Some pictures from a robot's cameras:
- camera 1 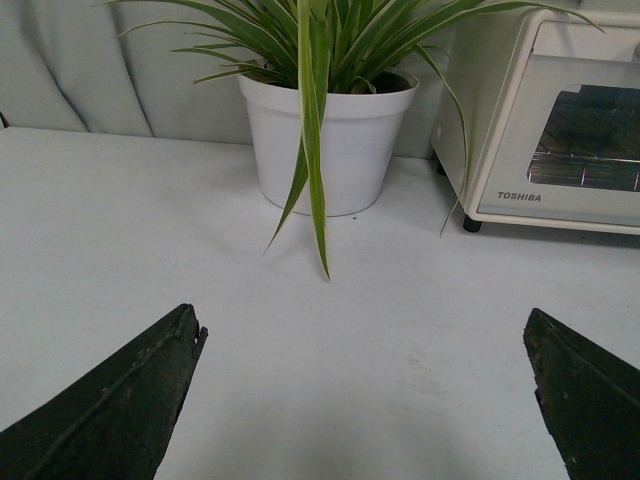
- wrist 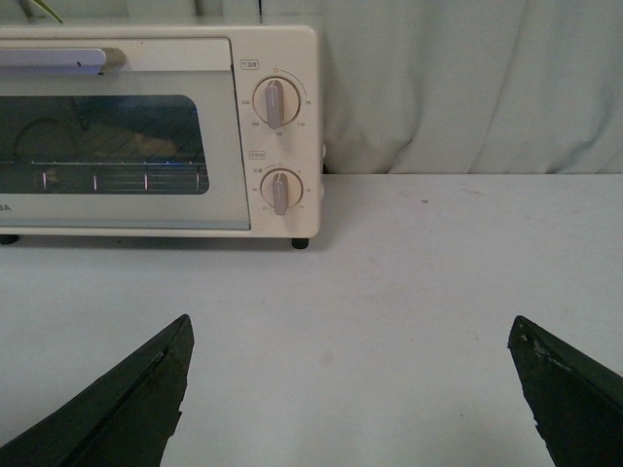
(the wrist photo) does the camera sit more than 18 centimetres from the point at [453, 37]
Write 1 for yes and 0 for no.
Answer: 1
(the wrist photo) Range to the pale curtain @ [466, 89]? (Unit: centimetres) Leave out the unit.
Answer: 47.1
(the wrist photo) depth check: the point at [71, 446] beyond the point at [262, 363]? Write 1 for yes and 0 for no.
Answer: 0
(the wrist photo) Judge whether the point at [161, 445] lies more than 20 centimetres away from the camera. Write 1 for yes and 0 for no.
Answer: 0
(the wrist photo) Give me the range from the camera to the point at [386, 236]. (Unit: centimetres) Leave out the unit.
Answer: 41.7
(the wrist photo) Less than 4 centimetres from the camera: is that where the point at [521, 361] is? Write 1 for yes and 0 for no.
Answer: 0
